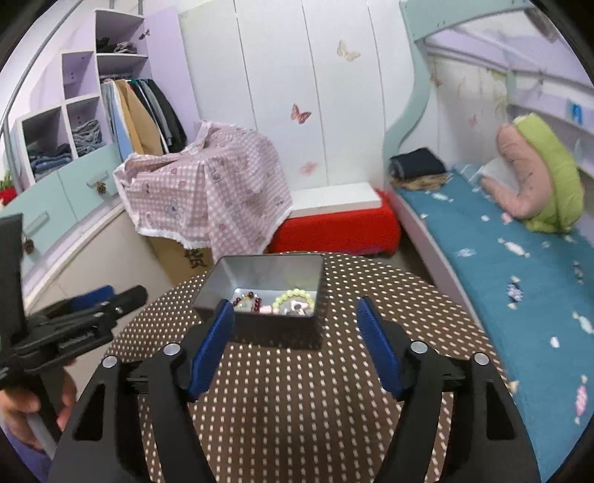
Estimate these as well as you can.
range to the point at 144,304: 16.6 cm
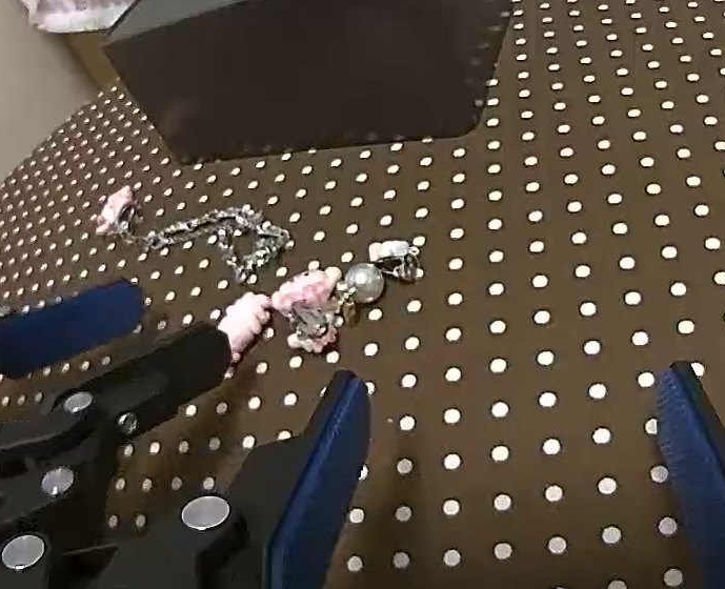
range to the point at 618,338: 15.2 cm
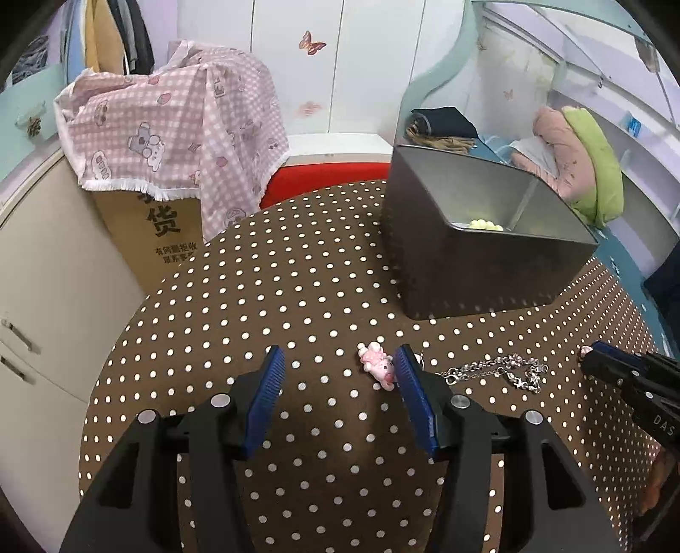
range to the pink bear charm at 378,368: 12.6 cm
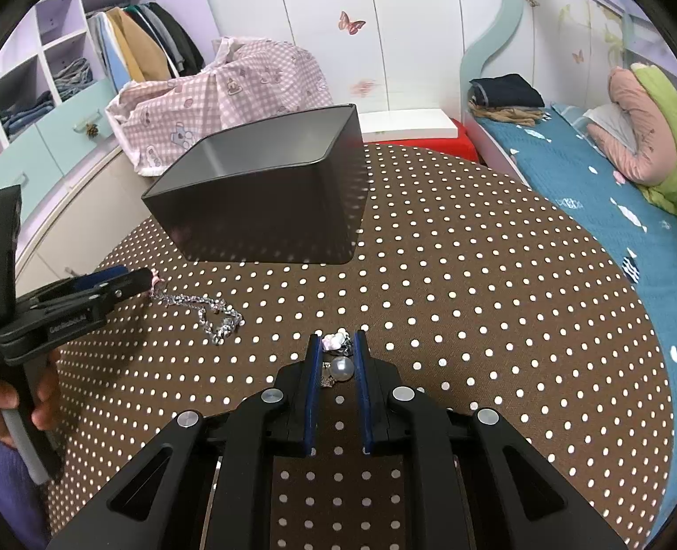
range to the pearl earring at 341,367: 12.5 cm
